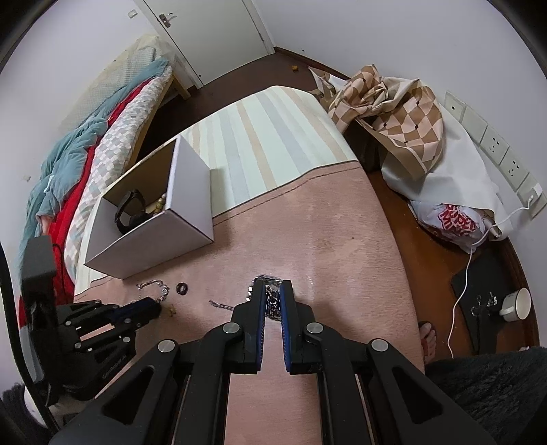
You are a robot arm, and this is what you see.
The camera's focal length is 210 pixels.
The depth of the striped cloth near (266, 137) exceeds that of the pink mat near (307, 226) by 2.9 inches.
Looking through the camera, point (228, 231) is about 8.6 inches away.
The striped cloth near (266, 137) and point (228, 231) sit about 5.5 inches from each other.
